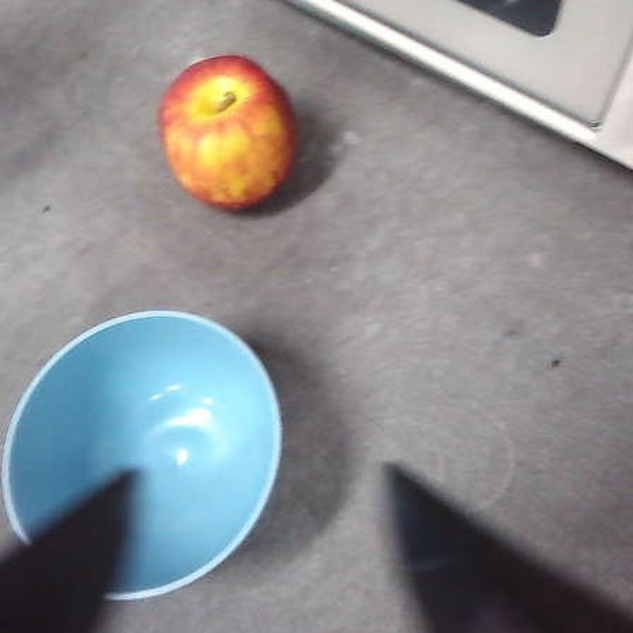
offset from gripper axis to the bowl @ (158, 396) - 2.0 inches left / 2.9 inches down.
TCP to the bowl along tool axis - 7.2 inches.
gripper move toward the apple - 0.6 inches left / 2.2 inches up / 8.9 inches forward.
